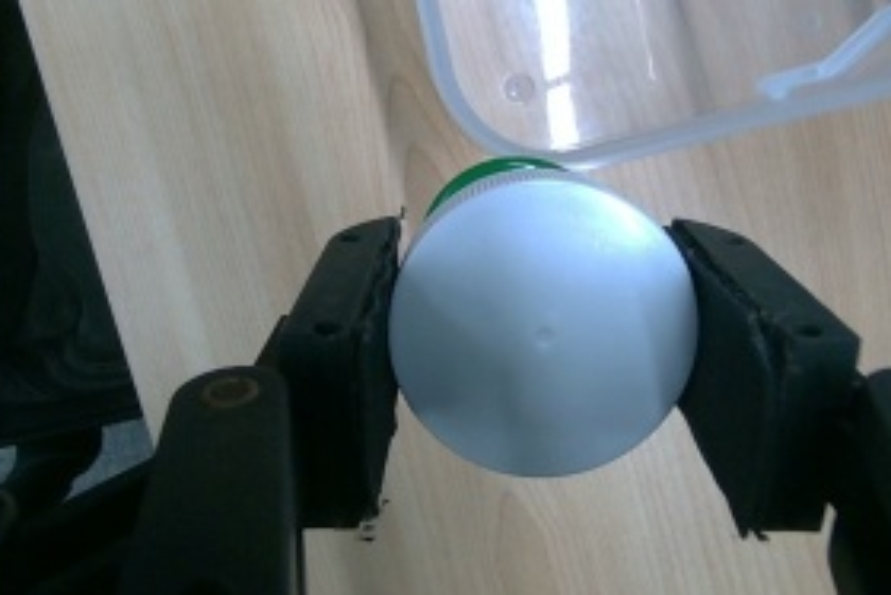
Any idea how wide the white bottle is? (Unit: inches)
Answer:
Around 1.5 inches, I'd say.
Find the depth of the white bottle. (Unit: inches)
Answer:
Maybe 3.4 inches.
